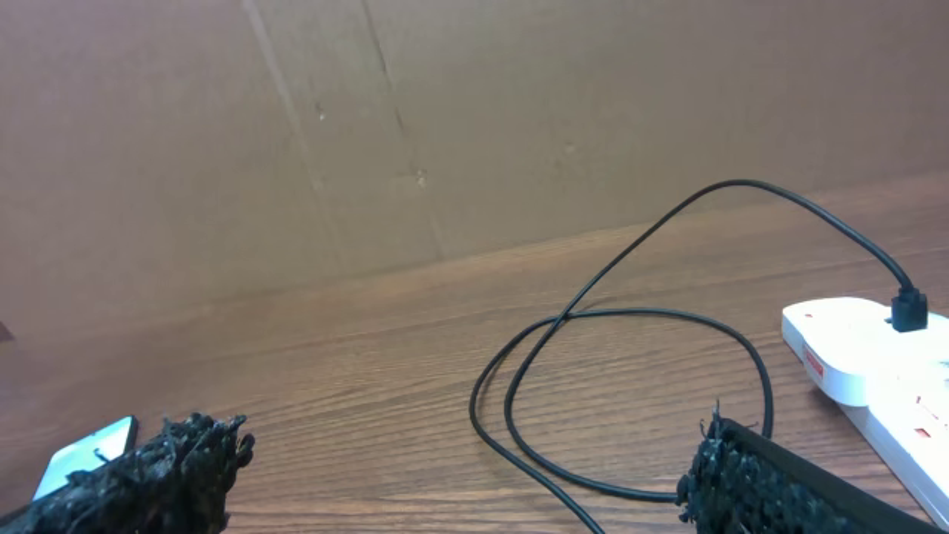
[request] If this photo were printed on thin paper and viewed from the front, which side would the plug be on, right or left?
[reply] right
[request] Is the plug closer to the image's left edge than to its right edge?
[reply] no
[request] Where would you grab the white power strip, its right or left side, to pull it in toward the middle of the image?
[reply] left
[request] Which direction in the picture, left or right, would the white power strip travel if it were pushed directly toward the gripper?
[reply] left
